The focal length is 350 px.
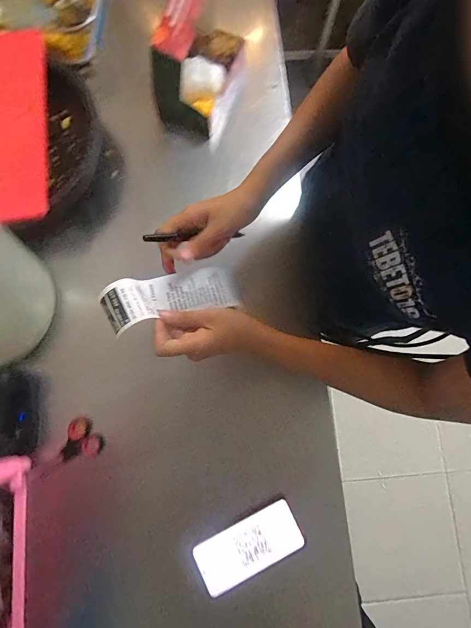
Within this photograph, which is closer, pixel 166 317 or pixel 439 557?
pixel 166 317

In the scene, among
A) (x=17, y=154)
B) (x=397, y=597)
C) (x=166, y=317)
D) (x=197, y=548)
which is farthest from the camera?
(x=397, y=597)

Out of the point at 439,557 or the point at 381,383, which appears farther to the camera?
the point at 439,557

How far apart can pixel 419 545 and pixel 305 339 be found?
1395mm

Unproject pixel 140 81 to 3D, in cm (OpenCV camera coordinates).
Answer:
(-20.5, -50.4, 75.7)

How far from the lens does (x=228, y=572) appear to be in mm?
520

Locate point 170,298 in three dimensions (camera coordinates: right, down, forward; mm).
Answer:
(-76, -18, 411)

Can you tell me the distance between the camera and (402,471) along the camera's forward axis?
49.75 inches

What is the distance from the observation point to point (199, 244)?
40.0 cm

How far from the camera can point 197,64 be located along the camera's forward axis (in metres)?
0.61

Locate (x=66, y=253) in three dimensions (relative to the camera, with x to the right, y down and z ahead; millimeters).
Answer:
(-309, -111, 639)

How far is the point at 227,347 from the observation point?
41.3 centimetres

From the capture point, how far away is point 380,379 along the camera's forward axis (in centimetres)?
41.0

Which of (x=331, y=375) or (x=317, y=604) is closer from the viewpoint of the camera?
(x=331, y=375)

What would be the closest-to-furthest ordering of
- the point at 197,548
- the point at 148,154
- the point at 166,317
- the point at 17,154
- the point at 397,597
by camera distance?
1. the point at 166,317
2. the point at 197,548
3. the point at 17,154
4. the point at 148,154
5. the point at 397,597

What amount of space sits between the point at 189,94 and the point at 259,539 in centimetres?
74.2

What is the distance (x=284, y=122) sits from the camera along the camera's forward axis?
71.9cm

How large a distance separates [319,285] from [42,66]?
626 millimetres

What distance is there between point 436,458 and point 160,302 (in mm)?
1296

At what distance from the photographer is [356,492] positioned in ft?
5.08

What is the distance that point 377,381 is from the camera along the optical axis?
16.20 inches

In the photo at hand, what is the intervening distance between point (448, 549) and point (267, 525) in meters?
1.21

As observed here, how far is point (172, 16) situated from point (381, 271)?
0.51 metres
